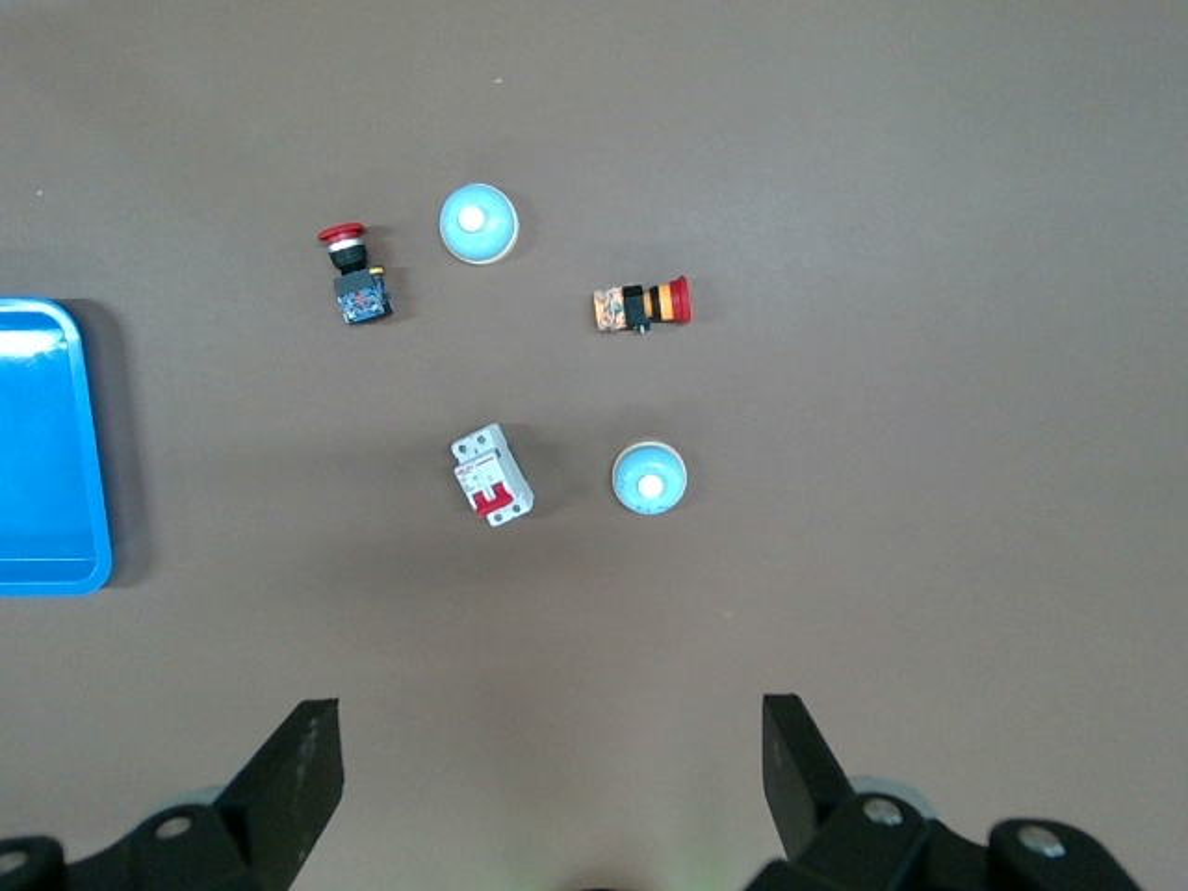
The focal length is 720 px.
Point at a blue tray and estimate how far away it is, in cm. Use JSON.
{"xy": [47, 555], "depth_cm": 66.5}
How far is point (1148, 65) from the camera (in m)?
0.56
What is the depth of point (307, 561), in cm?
65.8
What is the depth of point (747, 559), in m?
0.64
